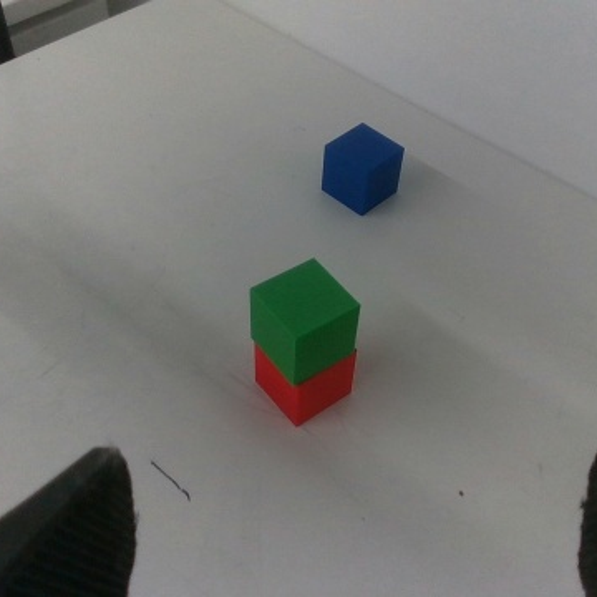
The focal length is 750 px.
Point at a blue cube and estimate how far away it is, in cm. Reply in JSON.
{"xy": [364, 155], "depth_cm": 64.5}
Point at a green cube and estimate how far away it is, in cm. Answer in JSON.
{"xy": [305, 309], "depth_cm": 45.7}
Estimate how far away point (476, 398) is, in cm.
54.5
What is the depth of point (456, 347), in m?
0.58
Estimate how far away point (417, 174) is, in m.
0.72
